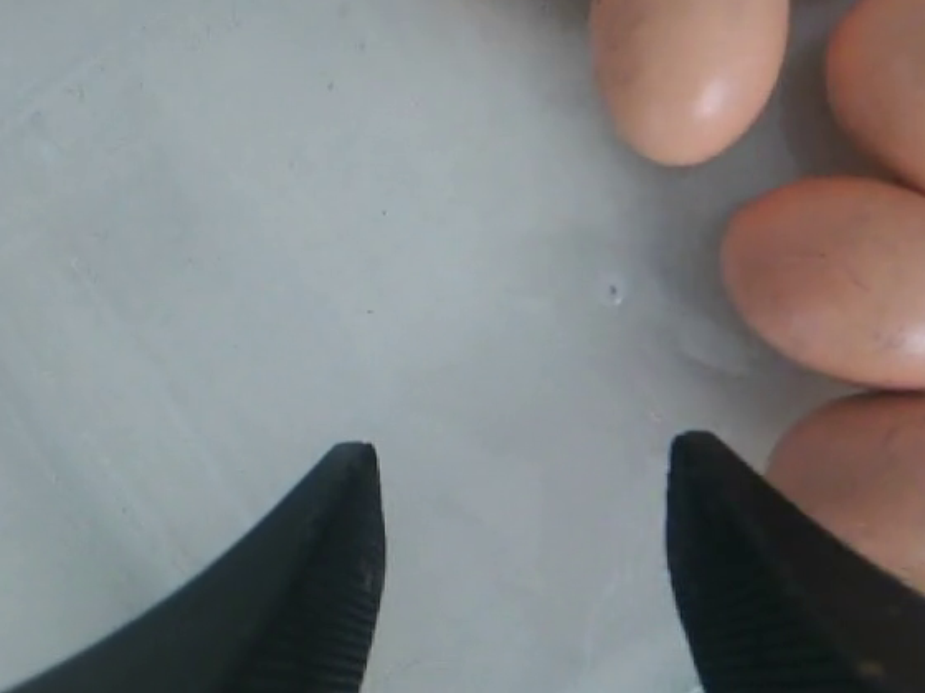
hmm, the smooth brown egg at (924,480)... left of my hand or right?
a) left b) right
b) right

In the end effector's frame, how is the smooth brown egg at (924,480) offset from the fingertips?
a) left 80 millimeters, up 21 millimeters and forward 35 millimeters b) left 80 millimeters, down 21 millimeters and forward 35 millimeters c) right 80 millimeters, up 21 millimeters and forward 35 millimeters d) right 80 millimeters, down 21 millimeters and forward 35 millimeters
d) right 80 millimeters, down 21 millimeters and forward 35 millimeters

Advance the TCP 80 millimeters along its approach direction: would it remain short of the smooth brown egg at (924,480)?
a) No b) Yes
a) No

